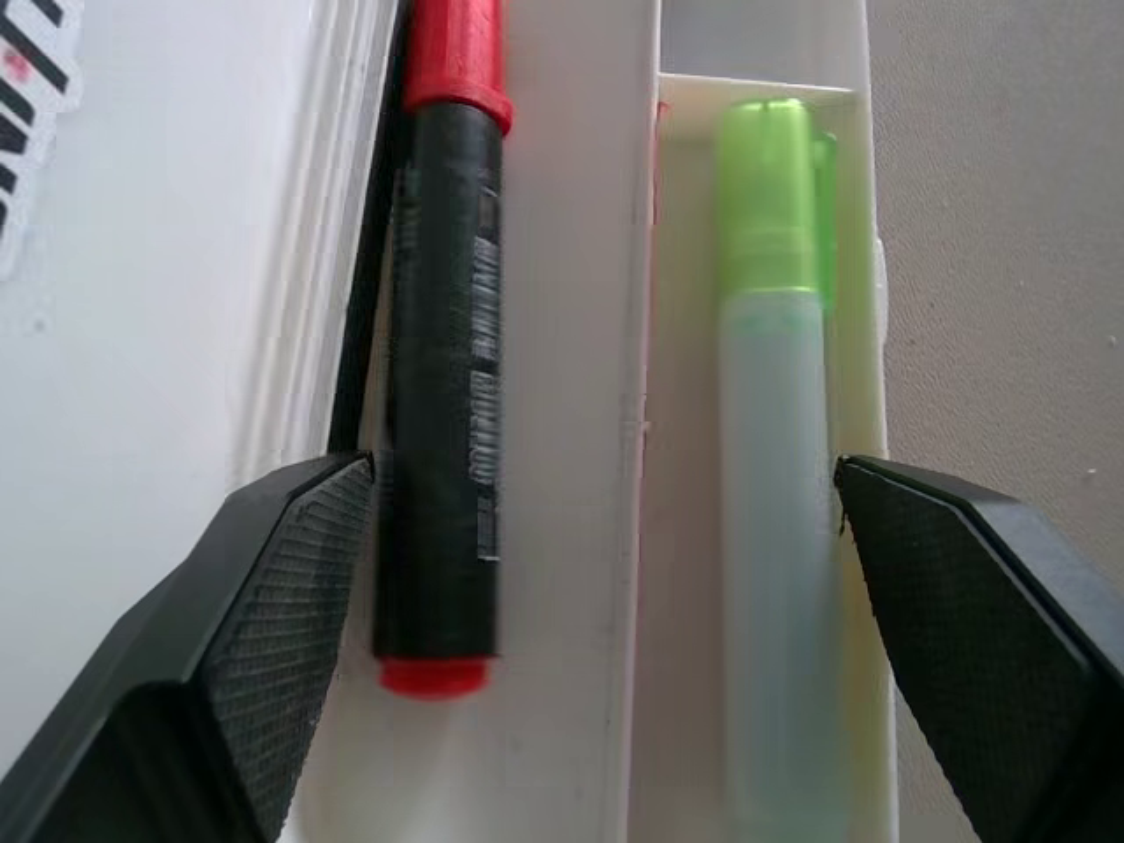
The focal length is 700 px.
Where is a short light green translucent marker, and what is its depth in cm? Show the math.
Position in the image: (785, 780)
Opposite edges: (722, 472), (827, 471)
Apparent size = √((827 - 722)² + (472 - 471)²) = 105 px
True size ≈ 1.5 cm
Distance = focal length · true size / apparent size = 700 · 1.5 / 105 = 10.0 cm
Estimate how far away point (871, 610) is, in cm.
9.1
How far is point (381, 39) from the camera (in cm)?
11.5
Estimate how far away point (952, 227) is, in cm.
13.5
